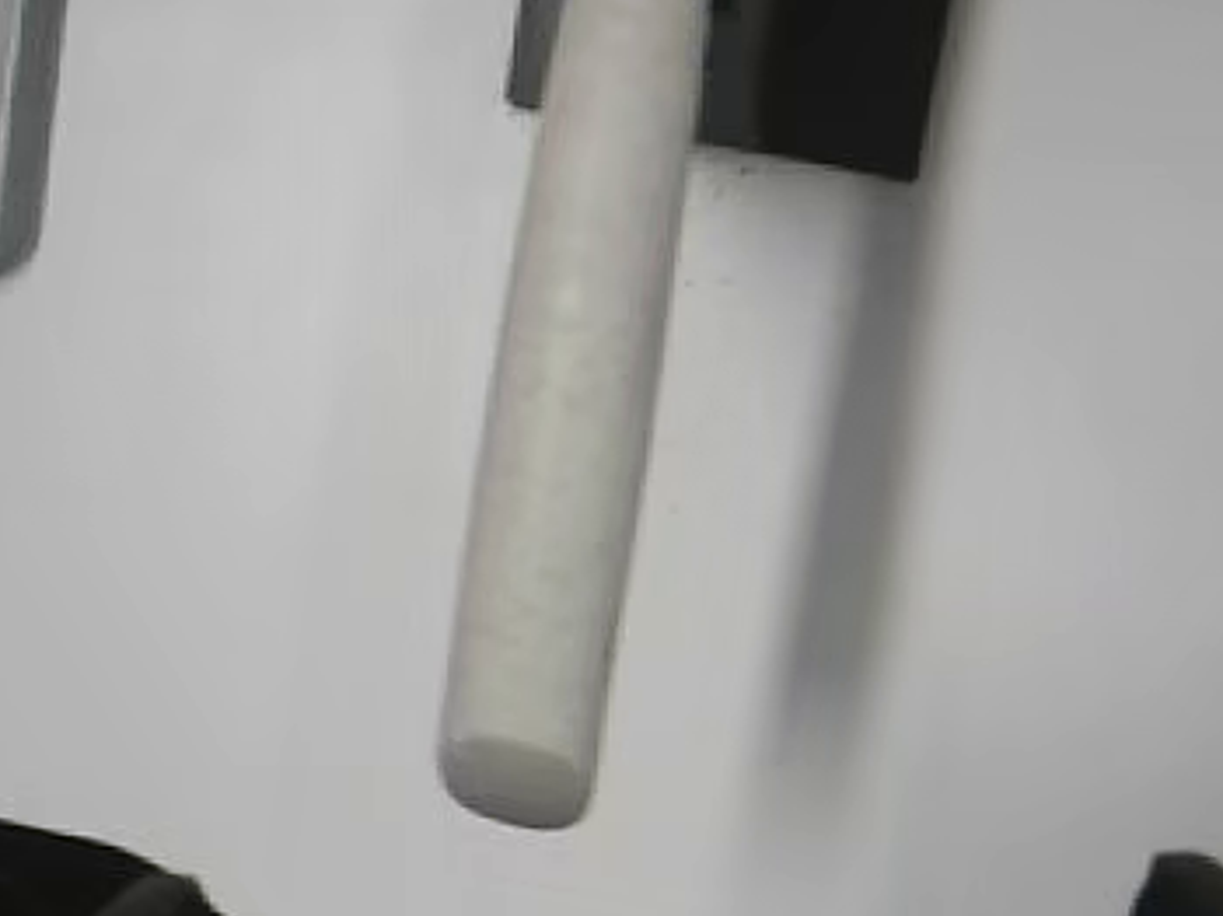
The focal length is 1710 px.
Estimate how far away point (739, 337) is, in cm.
33.0
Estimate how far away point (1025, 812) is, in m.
0.341
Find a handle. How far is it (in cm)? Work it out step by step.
Location: (595, 246)
Edge pixels: (506, 332), (658, 355)
Size in pixels = √((658 - 506)² + (355 - 332)²) = 154 px
Physical size ≈ 1.7 cm
Depth = focal length × physical size / size in pixels = 1710 × 1.7 / 154 = 18.9 cm
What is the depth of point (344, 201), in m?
0.332
